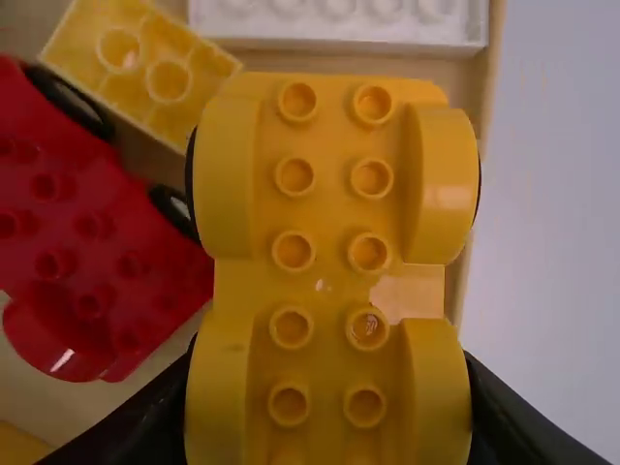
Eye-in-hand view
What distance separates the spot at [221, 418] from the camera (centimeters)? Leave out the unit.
6.2

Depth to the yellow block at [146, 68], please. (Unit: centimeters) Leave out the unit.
10.9

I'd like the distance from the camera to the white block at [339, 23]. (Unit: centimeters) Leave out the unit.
12.4

